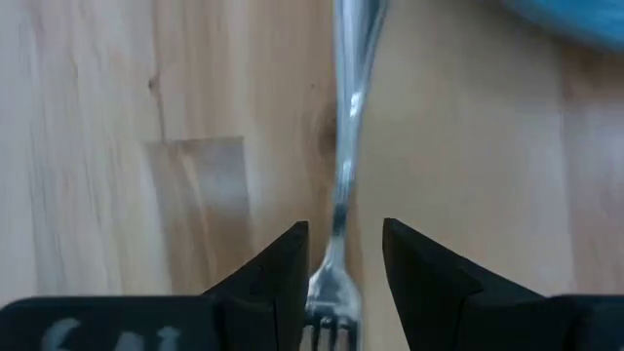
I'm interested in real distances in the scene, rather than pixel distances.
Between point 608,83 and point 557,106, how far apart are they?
0.024m

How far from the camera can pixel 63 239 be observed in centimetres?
12.5

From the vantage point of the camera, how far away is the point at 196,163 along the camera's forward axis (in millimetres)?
127

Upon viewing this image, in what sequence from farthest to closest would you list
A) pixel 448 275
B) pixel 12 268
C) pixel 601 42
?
pixel 12 268
pixel 601 42
pixel 448 275

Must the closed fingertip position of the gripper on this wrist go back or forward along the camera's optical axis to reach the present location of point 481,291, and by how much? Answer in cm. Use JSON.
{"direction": "back", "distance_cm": 5.0}

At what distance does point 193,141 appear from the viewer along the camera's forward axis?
0.127 m

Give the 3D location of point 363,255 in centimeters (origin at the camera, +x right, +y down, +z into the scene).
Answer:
(2.0, 3.1, 12.8)

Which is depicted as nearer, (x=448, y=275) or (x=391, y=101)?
(x=448, y=275)

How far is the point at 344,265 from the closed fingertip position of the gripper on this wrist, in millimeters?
24

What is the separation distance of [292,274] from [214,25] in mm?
107

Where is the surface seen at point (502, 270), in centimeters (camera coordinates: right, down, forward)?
(7.8, 3.8, 13.0)

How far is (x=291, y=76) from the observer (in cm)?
12.8

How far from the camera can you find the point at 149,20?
0.127m

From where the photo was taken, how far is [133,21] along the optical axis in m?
0.127

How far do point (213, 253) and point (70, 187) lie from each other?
0.063 meters

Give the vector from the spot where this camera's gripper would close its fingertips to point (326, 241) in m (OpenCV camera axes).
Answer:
(-0.006, 0.006, 0.018)

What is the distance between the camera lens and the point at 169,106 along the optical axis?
0.416ft

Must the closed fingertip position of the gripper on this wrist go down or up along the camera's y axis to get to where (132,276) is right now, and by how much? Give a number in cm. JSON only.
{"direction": "down", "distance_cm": 2.0}

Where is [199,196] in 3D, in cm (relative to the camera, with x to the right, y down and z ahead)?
(-4.6, 0.7, 12.7)

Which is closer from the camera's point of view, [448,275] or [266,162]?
[448,275]

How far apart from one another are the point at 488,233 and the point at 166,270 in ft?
0.434

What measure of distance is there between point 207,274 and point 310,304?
4.3 cm

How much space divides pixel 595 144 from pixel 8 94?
241 millimetres

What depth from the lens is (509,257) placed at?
0.426ft

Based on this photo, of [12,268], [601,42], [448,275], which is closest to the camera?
[448,275]

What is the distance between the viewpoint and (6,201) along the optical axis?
0.124 meters

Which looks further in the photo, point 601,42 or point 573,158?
point 573,158
